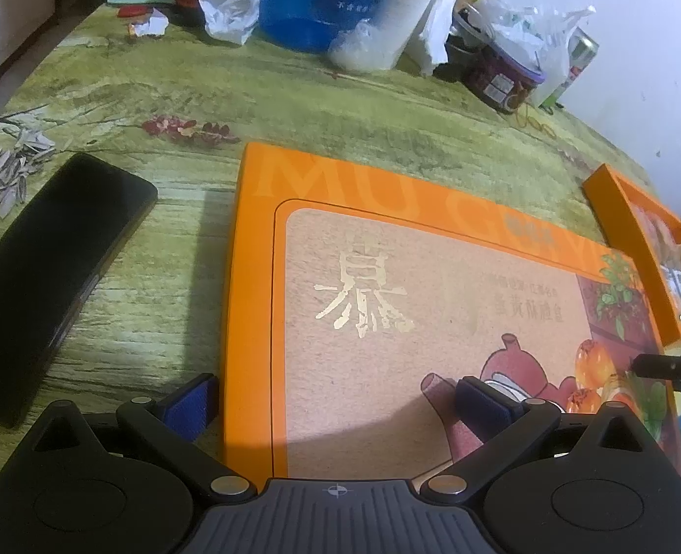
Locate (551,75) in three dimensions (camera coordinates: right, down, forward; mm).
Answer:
(313, -305, 425)

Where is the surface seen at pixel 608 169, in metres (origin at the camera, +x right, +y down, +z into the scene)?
(0.353, -0.146, 0.379)

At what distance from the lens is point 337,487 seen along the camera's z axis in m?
0.060

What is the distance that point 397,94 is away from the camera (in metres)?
0.350

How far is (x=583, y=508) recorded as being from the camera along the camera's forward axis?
0.144 ft

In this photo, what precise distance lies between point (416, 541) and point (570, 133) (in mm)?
684

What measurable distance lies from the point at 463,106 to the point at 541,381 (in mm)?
349

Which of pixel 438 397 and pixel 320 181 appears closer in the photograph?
pixel 438 397

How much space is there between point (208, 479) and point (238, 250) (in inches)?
3.89

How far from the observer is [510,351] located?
167 mm

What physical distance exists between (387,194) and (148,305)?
0.137 m

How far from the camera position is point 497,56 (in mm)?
370

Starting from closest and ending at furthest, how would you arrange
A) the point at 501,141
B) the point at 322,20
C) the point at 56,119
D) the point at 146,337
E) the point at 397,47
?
the point at 146,337, the point at 56,119, the point at 322,20, the point at 397,47, the point at 501,141

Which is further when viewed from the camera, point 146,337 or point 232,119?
point 232,119

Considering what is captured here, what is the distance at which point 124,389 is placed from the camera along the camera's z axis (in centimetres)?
14.9

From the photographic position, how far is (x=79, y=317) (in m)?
0.156

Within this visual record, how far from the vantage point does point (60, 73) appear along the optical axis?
22.5cm

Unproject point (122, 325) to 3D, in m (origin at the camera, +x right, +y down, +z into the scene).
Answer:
(-0.111, 0.024, 0.163)

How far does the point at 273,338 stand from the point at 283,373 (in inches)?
0.53

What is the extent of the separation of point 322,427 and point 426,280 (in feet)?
0.272

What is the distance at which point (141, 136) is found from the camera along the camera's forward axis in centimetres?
22.1

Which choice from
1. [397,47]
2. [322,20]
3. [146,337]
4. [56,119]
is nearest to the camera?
[146,337]
